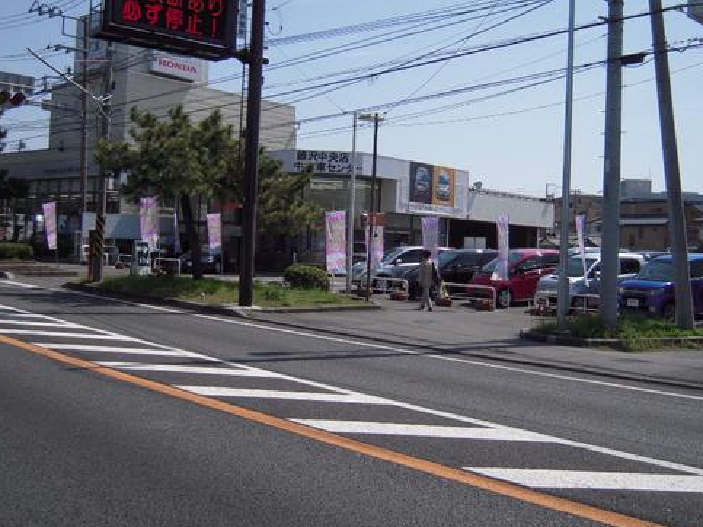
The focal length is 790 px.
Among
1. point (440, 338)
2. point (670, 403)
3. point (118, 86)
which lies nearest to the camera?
point (670, 403)

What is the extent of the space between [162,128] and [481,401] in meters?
17.3

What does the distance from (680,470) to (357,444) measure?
263cm

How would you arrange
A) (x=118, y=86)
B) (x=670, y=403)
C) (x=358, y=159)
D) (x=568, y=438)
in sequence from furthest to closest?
(x=118, y=86) > (x=358, y=159) > (x=670, y=403) > (x=568, y=438)

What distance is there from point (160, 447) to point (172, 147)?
17763 millimetres

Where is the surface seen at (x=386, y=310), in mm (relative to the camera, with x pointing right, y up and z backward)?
(993, -1340, -22244)

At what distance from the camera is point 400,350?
556 inches

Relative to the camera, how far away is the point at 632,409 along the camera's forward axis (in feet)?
29.2

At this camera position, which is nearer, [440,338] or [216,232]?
[440,338]

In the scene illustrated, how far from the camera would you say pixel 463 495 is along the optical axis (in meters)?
5.43

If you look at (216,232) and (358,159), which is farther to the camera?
(358,159)

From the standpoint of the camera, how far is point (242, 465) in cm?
602

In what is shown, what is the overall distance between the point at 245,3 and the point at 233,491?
2506cm

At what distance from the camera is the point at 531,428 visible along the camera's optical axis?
7.63 m

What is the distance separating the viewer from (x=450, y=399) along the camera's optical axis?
29.8 ft

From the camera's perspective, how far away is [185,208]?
24.9 metres

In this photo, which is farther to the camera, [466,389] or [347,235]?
[347,235]

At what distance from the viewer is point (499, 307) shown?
25283 mm

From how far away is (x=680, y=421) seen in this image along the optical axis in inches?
327

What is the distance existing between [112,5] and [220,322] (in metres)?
7.24

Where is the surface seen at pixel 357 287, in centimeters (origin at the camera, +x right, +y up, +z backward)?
(23, -91, -2967)

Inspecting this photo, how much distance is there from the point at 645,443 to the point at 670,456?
18.6 inches

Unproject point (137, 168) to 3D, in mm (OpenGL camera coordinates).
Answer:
(-6363, 2841, -23634)
